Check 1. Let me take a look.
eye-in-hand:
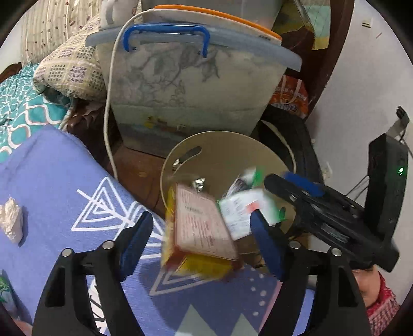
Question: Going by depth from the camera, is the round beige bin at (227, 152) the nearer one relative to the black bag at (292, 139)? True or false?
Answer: True

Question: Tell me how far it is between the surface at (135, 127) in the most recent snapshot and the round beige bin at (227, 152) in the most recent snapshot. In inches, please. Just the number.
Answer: 10.4

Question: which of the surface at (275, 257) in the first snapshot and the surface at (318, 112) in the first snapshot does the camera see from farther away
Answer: surface at (318, 112) in the first snapshot

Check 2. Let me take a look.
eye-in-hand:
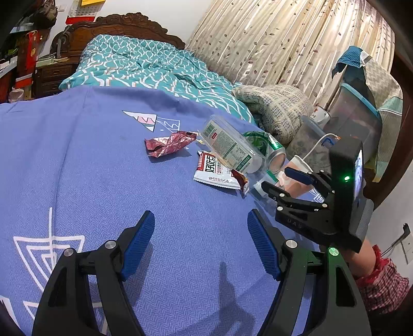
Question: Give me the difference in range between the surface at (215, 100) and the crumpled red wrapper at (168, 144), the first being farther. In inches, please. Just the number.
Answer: 17.3

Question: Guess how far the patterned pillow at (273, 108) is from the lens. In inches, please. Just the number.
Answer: 26.4

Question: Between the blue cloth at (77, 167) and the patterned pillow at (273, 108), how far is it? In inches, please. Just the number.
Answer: 31.0

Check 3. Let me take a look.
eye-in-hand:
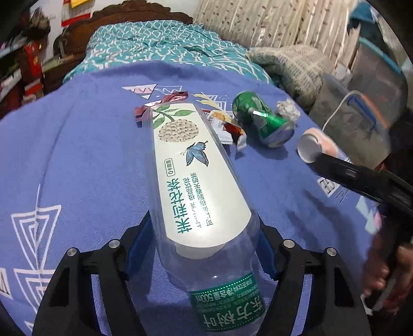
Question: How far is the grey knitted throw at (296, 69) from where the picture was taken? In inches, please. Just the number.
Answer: 19.3

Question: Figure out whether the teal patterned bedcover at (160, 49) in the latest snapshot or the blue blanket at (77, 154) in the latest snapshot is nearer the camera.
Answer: blue blanket

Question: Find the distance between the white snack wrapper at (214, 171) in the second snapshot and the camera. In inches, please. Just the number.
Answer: 10.0

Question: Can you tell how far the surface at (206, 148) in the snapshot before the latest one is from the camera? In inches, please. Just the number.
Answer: 12.9

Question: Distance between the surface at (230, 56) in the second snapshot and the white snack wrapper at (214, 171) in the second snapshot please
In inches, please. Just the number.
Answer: 69.3

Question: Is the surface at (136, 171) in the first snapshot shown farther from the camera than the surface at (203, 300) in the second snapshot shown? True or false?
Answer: True

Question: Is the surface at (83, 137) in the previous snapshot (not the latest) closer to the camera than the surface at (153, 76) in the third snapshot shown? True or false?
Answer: True

